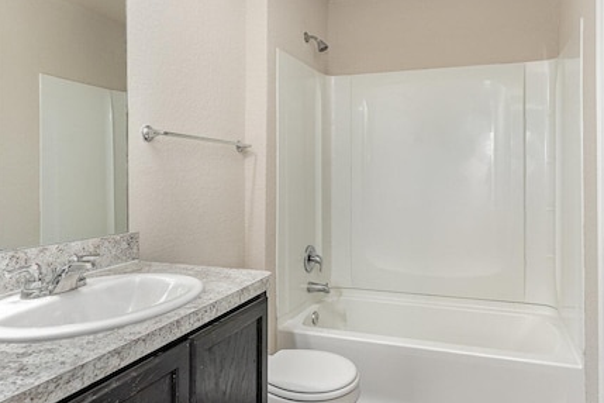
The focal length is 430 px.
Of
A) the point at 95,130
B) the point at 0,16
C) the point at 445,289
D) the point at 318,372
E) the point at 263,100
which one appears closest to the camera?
the point at 0,16

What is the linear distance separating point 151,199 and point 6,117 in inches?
20.8

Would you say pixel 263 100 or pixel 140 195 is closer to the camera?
pixel 140 195

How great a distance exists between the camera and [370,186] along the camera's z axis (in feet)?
9.32

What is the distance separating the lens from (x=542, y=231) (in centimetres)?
240

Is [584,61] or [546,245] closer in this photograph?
[584,61]

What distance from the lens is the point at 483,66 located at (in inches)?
97.8

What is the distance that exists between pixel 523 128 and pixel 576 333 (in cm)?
117

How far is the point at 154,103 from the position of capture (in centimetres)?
168

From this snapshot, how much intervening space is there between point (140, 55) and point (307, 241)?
1448 mm

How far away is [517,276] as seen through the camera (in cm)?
248

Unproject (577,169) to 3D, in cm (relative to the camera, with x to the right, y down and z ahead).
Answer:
(123, -14, 178)

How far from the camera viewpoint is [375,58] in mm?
2840

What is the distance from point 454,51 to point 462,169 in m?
0.77

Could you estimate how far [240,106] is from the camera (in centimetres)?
218

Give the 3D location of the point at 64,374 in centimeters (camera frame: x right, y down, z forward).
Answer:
(-38, 28, 78)

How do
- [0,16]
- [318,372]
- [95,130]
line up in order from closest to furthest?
[0,16] < [95,130] < [318,372]

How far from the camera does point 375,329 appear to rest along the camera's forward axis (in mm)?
2784

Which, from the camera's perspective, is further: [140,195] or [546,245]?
[546,245]

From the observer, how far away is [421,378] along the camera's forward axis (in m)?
2.06

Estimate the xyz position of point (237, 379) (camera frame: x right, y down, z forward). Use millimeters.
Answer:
(-170, 487, 1255)

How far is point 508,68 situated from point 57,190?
2.35m

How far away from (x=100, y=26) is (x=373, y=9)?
188cm
